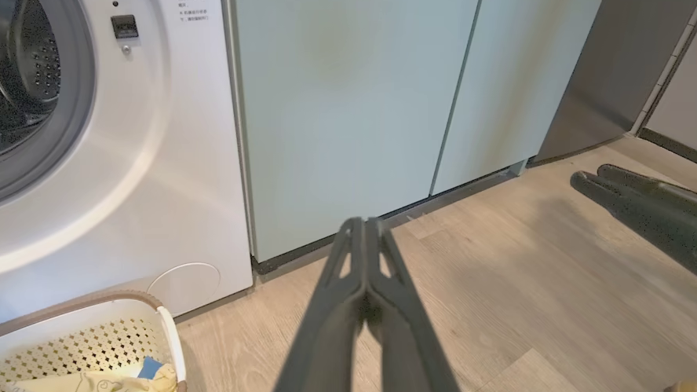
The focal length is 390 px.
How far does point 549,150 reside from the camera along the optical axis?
1106mm

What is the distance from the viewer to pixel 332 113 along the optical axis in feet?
1.874

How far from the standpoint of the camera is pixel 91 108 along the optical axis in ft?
1.351

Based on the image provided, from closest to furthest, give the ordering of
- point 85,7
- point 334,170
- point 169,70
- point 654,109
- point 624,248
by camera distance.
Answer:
point 85,7
point 169,70
point 334,170
point 624,248
point 654,109

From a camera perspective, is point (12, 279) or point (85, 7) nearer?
point (85, 7)

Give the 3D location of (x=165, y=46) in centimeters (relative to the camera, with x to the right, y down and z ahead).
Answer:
(-19.1, -15.5, 40.1)

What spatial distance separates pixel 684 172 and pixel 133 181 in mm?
1531

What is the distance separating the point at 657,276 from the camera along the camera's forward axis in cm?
84.8

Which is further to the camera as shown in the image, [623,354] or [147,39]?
[623,354]

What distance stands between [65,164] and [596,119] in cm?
133.7

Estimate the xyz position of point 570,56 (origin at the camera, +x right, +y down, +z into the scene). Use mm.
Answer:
(522, -326, 862)

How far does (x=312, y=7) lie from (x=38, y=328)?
1.753 feet

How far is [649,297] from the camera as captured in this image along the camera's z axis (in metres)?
0.804

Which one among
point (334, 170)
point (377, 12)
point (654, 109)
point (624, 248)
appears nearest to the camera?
point (377, 12)

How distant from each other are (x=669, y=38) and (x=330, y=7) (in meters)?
1.262

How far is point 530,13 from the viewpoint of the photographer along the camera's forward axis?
691 mm

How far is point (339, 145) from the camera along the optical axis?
62.0cm

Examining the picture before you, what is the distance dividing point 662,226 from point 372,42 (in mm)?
449

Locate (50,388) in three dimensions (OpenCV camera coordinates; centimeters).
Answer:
(-36.4, 23.5, 48.4)

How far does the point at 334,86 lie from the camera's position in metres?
0.542

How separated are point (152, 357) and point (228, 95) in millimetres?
405

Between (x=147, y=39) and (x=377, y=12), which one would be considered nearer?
(x=147, y=39)

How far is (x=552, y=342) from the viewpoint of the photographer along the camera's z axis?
0.707 metres
